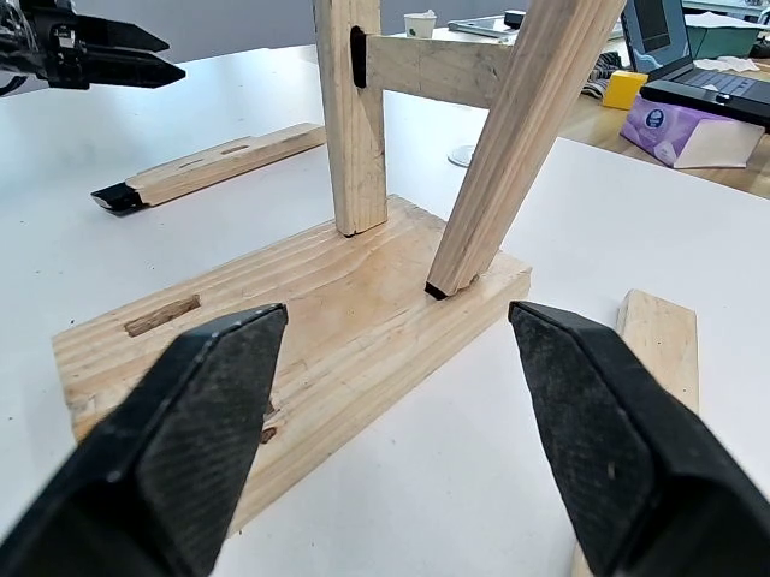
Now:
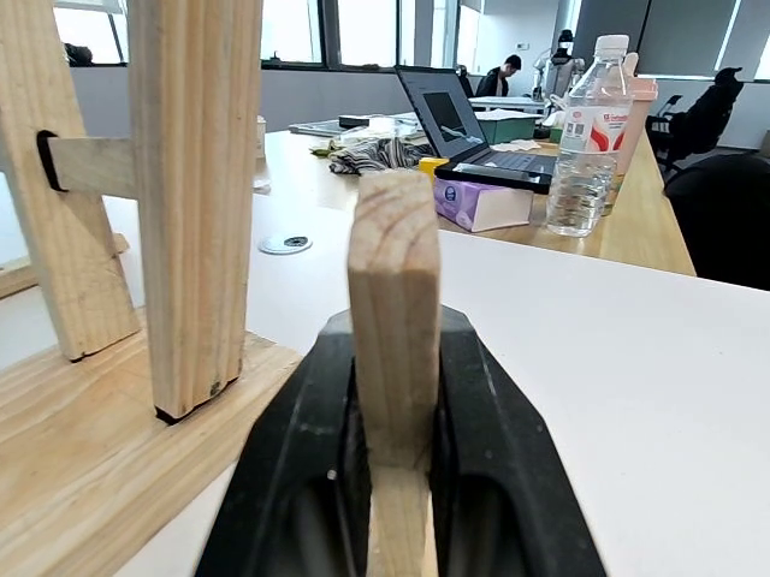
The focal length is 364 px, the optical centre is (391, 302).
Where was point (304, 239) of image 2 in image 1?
hidden
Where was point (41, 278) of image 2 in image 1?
[336, 164]
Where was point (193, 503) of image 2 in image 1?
[452, 359]
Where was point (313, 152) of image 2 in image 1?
hidden
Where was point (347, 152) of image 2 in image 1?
hidden
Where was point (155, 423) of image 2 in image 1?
[426, 296]
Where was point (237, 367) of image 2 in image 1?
[487, 265]
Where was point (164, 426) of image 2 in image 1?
[433, 299]
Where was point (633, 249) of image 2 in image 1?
out of view
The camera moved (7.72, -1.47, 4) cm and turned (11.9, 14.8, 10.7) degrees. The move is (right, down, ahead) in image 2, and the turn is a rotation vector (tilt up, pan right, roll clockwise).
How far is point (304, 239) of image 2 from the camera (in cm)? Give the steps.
Match in image 1: hidden, so can't triangulate
Depth ≈ 41.6 cm
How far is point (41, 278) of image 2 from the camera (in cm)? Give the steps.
Match in image 1: (336, 164)
Lens distortion: small
Without the rotation = (336, 164) rotated by (-11.9, -14.8, -10.7) degrees = (220, 259)
Shift in x = 220 − 41 = 179 px
Pixels from centre = 220 − 391 = -171 px
Depth = (focal length × move right − pixels from centre × move ahead) ÷ shift = (364 × 7.72 − (-171) × 4) ÷ 179 = (2810.08 − (-684)) ÷ 179 = 3494.08 ÷ 179 = 19.5 cm
